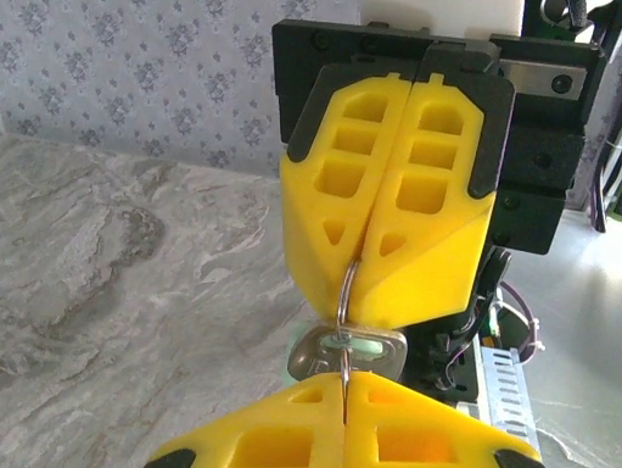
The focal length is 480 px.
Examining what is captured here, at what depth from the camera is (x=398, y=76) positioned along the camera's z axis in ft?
0.420

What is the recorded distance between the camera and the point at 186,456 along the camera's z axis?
6.5 centimetres

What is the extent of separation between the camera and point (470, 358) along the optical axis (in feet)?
1.516

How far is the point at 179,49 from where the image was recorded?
72.6 cm

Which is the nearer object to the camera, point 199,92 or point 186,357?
point 186,357

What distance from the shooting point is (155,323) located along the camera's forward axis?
481 mm

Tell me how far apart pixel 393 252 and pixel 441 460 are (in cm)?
4.0

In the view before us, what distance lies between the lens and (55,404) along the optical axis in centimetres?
40.3

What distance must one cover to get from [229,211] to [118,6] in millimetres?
357

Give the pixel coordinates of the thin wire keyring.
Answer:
(342, 301)

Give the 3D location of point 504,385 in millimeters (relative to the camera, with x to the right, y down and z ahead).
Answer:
(186, 146, 451)

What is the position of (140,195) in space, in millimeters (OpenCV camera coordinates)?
(-231, -52, 660)

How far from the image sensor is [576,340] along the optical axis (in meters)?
0.502

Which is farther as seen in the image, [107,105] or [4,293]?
[107,105]

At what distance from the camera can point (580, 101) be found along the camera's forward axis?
0.140m

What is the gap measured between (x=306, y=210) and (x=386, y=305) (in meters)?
0.027

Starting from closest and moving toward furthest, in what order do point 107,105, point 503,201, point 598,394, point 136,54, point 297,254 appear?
point 297,254 < point 503,201 < point 598,394 < point 136,54 < point 107,105

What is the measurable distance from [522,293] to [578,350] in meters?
0.090
